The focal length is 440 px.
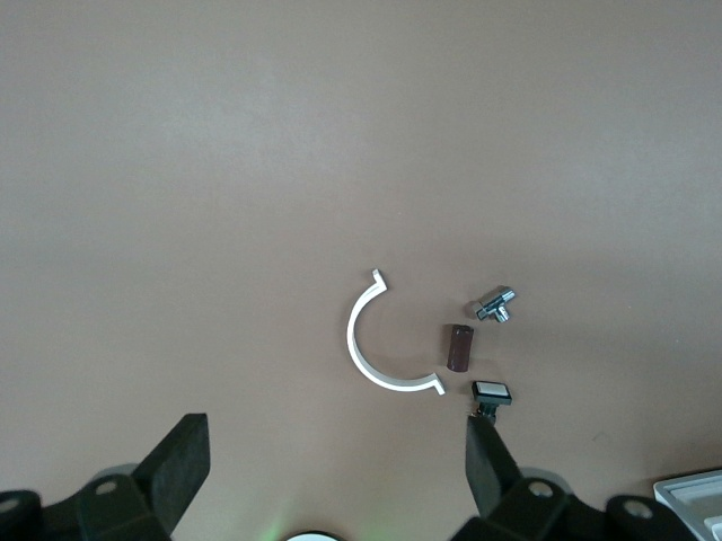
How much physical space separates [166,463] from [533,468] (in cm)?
66.4

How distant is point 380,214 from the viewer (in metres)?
0.592

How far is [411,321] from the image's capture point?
62.0 centimetres

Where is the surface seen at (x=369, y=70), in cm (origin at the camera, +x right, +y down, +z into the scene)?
(0.6, -26.2, 55.5)

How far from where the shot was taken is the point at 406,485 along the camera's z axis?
67.3 cm

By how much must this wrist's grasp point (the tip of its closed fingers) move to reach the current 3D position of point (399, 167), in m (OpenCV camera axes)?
(0.057, -0.205, 0.414)

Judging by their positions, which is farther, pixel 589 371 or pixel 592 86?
pixel 589 371

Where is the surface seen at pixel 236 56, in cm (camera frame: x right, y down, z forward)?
(-16.6, -28.2, 56.1)

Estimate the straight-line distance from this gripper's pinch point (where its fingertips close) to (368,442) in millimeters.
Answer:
533

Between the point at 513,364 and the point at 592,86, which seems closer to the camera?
the point at 592,86

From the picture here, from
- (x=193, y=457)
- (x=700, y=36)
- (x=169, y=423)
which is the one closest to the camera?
(x=193, y=457)

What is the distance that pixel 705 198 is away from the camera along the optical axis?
0.565m

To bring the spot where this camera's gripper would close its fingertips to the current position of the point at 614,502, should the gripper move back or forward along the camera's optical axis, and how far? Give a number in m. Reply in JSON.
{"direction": "back", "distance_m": 0.064}

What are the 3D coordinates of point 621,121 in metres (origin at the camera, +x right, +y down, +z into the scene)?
(0.326, -0.196, 0.551)

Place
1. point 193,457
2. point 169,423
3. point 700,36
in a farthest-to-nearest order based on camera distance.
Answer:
point 169,423 → point 700,36 → point 193,457

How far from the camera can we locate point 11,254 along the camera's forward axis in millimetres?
632

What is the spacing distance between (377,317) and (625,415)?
39.0cm

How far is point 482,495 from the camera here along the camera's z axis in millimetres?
126

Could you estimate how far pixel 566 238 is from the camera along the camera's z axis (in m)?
0.585

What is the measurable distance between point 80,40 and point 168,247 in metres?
0.288

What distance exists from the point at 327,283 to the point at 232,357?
0.603 feet

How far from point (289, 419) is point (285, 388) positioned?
0.170ft

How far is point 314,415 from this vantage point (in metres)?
0.658

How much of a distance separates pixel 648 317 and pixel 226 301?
1.946ft

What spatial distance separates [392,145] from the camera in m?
0.573

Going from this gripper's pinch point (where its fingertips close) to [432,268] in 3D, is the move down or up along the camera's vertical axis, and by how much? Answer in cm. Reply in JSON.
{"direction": "up", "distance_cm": 7.1}
